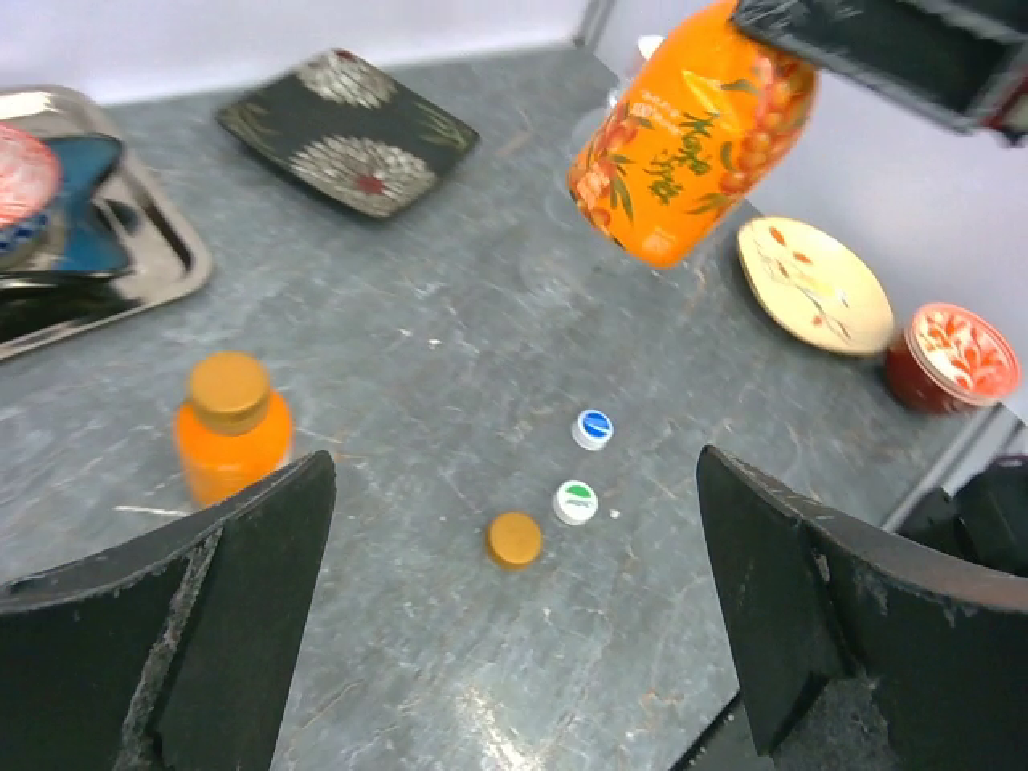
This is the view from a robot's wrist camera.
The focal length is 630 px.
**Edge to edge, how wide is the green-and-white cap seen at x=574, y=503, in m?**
approx. 0.035 m

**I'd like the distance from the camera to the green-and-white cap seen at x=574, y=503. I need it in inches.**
approx. 18.6 in

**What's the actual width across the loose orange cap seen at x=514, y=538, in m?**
approx. 0.039 m

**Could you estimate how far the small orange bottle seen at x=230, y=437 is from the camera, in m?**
approx. 0.336 m

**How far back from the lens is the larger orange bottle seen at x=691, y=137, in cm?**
approx. 22.4 cm

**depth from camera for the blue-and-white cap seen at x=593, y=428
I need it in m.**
approx. 0.512 m

